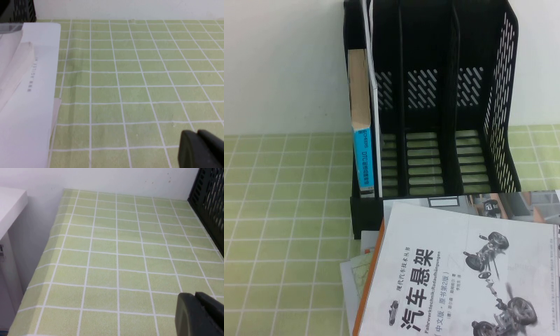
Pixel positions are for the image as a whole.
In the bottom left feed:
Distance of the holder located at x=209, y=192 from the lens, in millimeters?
489
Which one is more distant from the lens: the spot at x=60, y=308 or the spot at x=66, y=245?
spot at x=66, y=245
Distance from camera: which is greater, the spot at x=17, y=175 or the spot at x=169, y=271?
spot at x=17, y=175
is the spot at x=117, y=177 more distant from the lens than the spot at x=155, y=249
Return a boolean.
true
